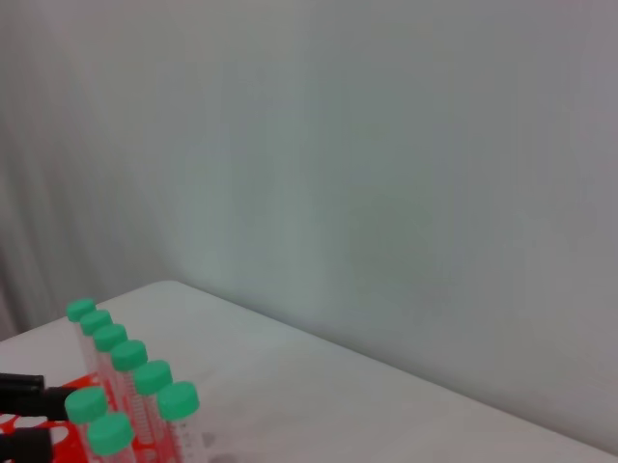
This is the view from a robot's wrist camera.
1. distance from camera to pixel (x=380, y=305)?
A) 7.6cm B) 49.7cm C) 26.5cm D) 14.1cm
B
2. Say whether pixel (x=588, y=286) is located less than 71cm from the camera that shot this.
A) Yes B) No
A
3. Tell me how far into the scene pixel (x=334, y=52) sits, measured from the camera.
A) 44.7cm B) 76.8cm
A
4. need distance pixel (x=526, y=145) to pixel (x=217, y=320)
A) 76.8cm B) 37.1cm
B
